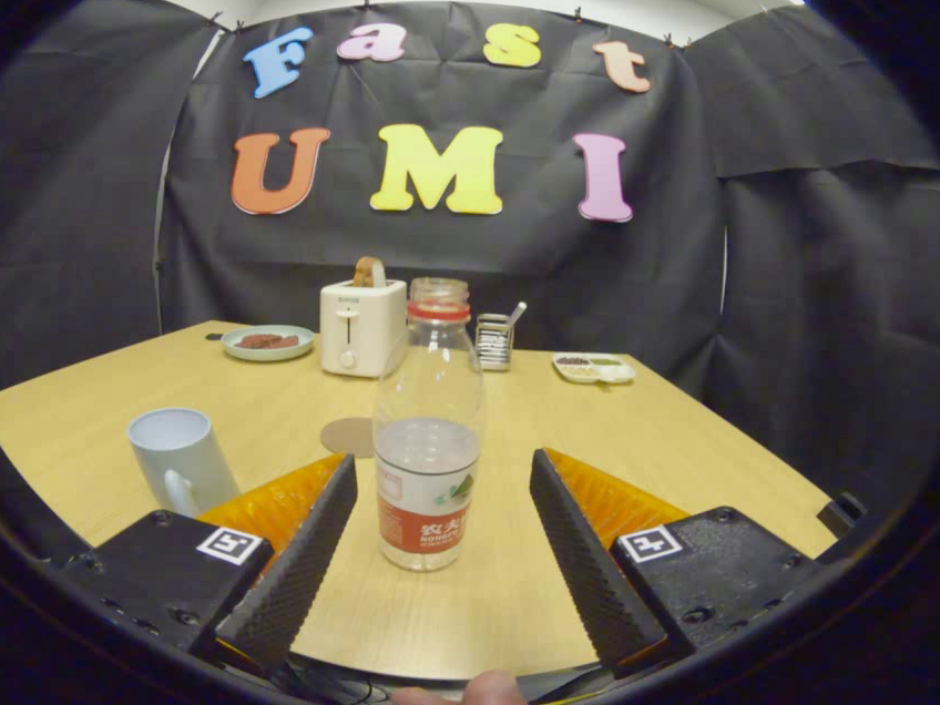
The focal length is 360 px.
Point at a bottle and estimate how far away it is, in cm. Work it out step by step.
Location: (428, 418)
Edge pixels: (374, 424), (483, 424)
Apparent size = 483 - 374 = 109 px
True size ~ 5.5 cm
Depth = focal length * true size / apparent size = 360 * 5.5 / 109 = 18.2 cm
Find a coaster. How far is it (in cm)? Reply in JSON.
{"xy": [345, 437], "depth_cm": 37.7}
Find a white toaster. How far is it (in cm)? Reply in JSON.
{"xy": [359, 309], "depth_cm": 56.7}
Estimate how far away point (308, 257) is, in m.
0.928
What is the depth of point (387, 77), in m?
0.884
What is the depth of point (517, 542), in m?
0.232
